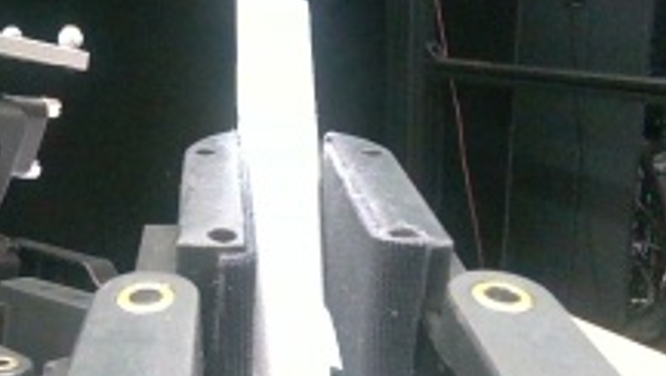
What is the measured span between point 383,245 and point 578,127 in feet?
5.200

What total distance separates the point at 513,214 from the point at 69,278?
1.510m

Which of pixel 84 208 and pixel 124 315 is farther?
pixel 84 208

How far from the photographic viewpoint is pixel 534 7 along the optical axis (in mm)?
1523

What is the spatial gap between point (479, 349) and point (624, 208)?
67.00 inches

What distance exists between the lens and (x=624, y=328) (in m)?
1.771

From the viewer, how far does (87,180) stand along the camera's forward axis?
1.186m

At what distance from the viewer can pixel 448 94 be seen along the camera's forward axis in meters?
1.570

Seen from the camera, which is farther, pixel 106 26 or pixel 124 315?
pixel 106 26

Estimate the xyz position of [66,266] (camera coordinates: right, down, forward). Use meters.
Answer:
(-0.066, 0.020, 0.159)

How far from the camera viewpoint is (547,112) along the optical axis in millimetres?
1543

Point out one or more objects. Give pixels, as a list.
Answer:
- pen [272,87]

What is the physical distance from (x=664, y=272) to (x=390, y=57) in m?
0.995

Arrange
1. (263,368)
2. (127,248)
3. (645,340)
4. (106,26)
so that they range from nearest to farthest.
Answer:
1. (263,368)
2. (106,26)
3. (127,248)
4. (645,340)

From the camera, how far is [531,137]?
5.098ft

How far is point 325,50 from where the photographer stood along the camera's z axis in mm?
1479

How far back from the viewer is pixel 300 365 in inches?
4.13

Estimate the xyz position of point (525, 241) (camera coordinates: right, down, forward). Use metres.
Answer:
(0.423, 0.119, 1.626)
